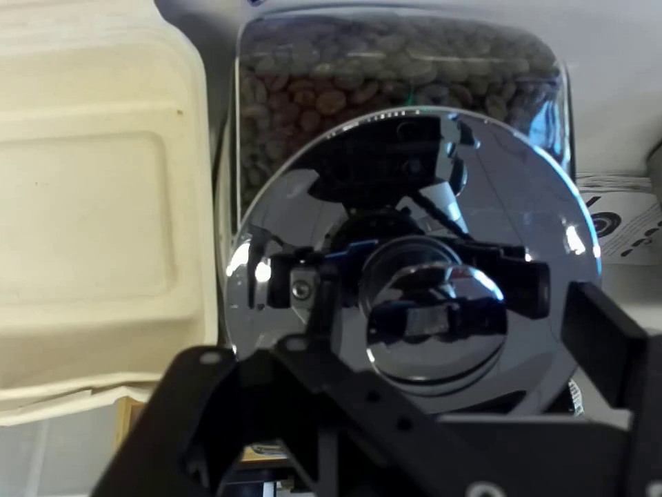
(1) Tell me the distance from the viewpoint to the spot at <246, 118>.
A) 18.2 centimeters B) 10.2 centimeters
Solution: A
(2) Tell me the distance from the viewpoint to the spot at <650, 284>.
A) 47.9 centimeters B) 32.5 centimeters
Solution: A
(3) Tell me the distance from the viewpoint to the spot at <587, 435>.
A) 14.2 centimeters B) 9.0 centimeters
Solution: B
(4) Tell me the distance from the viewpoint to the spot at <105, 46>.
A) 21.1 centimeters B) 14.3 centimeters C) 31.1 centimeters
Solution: A
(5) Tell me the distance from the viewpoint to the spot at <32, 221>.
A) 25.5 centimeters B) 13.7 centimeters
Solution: A
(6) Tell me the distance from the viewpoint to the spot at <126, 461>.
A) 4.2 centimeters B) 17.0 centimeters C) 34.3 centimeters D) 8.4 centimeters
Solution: D
